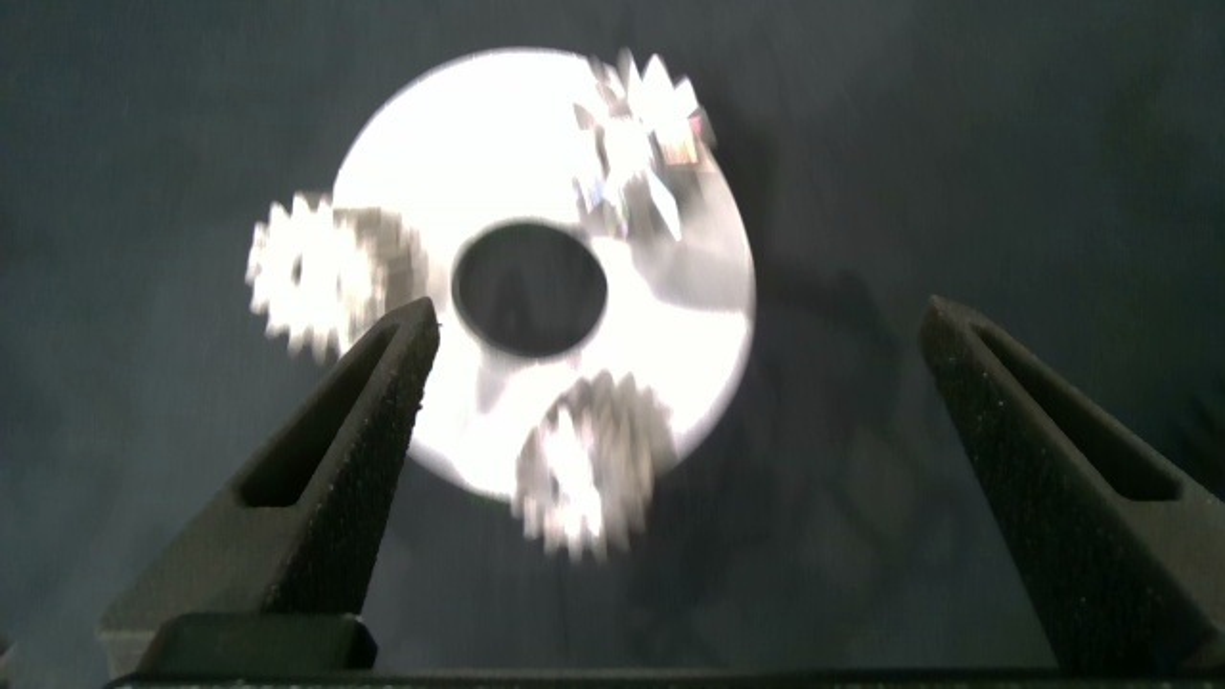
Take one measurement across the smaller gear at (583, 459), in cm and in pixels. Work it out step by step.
Physical size ≈ 4.1 cm
Opposite edges: (530, 436), (652, 491)
Apparent size = √((652 - 530)² + (491 - 436)²) = 134 px
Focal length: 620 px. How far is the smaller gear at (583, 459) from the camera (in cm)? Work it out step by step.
Depth = focal length · physical size / apparent size = 620 · 4.1 / 134 = 19.0 cm
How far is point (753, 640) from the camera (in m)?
0.22
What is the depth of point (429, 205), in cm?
18.0
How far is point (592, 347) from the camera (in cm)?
19.5
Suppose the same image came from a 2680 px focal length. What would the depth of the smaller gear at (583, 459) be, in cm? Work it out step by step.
Depth = focal length · physical size / apparent size = 2680 · 4.1 / 134 = 82.0 cm
